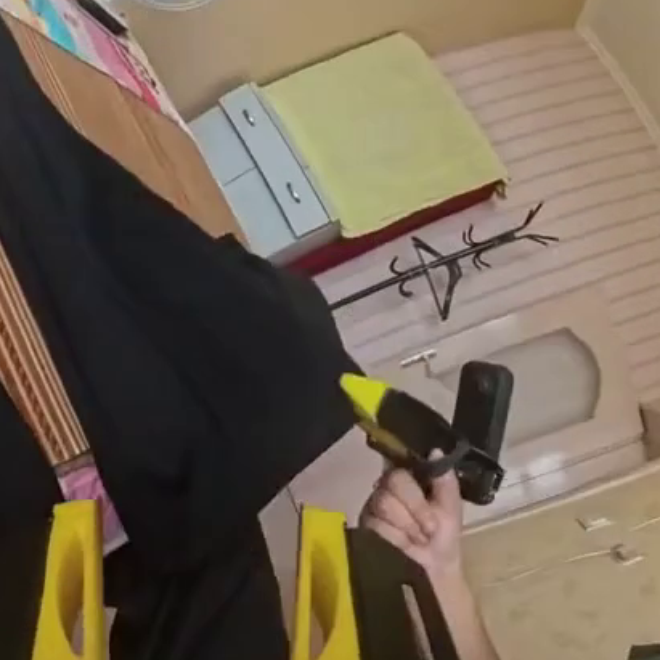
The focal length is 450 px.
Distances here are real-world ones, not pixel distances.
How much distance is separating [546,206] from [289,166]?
153.4 centimetres

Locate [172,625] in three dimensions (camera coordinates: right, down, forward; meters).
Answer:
(-0.169, 0.324, 0.408)

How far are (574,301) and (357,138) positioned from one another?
1.521m

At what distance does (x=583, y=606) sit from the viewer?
948 millimetres

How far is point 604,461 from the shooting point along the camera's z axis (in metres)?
2.625

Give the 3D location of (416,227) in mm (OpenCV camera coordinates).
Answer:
(500, -599, 2698)

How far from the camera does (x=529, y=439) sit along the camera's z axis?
270.0 centimetres

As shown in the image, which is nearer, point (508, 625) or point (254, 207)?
point (508, 625)

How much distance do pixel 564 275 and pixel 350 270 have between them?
1293 mm

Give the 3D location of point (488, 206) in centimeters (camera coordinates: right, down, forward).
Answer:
(94.9, -77.6, 275.7)

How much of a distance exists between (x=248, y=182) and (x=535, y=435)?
7.038ft

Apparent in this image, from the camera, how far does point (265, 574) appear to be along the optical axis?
49.7 centimetres

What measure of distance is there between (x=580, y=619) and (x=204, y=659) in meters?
0.972

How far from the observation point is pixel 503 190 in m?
2.666

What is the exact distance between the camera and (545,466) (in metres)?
2.678

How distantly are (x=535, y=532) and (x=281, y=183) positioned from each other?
6.298ft

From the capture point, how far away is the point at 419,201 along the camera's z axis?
8.140ft

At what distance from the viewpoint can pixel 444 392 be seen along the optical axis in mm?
2776

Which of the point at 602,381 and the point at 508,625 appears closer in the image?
the point at 508,625

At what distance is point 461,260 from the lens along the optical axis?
2755 millimetres
